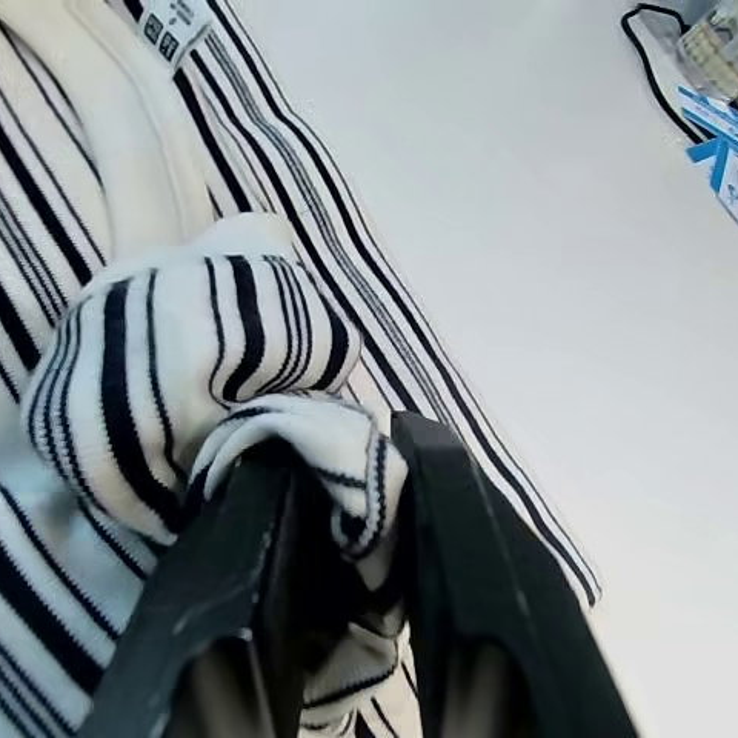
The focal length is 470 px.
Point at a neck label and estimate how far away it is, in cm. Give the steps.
Position in the image: (180, 23)
Edge pixels: (142, 36), (203, 36)
Size in pixels = 203 - 142 = 61 px
Physical size: about 2.1 cm
Depth = focal length * physical size / size in pixels = 470 * 2.1 / 61 = 16.2 cm
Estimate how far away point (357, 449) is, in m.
0.07
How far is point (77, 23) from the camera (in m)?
0.14
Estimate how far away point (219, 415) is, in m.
0.08
